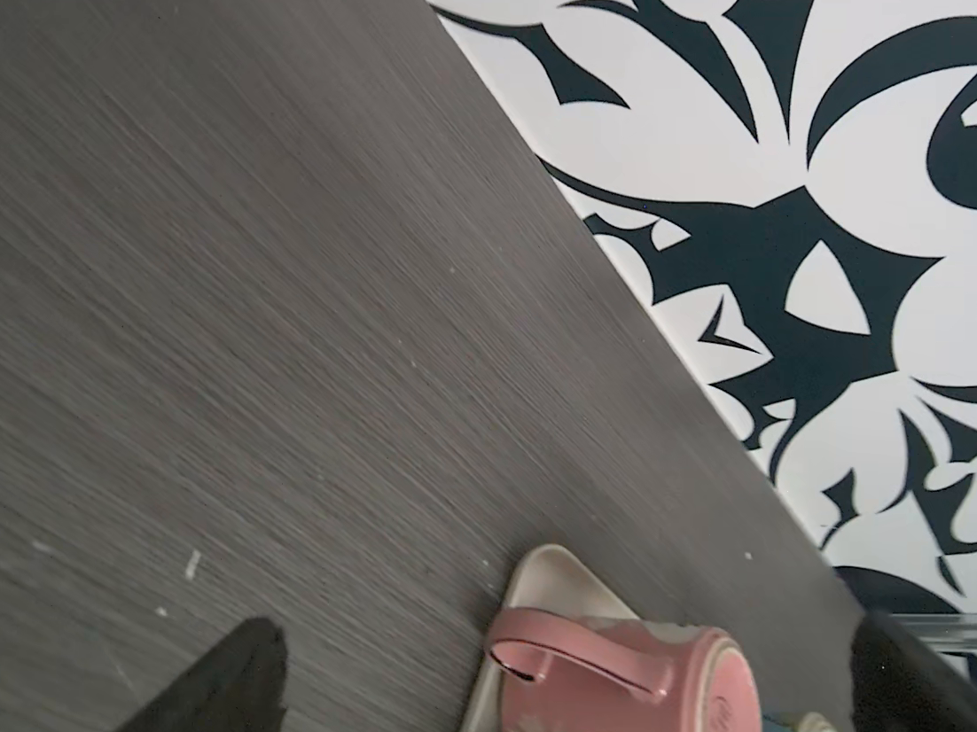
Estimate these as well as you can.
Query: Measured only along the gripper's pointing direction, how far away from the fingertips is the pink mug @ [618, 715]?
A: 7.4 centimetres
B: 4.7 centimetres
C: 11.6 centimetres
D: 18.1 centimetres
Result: C
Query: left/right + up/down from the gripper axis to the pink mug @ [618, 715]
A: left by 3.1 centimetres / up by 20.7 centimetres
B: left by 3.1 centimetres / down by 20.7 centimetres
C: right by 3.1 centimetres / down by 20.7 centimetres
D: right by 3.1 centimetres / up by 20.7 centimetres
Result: C
